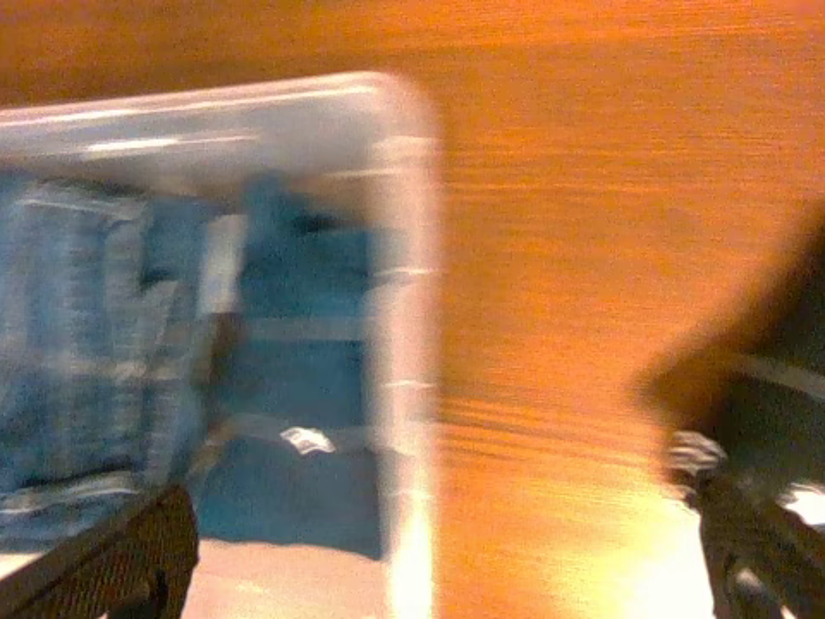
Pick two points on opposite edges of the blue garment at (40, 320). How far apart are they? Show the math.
True size ≈ 21.6 cm
Edges: (31, 546), (46, 182)
Apparent size = √((46 − 31)² + (546 − 182)²) = 364 px
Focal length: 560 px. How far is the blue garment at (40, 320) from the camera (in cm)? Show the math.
Distance = focal length × true size ÷ apparent size = 560 × 21.6 ÷ 364 = 33.2 cm
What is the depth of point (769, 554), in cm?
7.0
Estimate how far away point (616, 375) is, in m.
0.360
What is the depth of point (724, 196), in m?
0.341
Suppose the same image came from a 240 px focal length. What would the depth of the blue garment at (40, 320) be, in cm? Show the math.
Distance = focal length × true size ÷ apparent size = 240 × 21.6 ÷ 364 = 14.2 cm
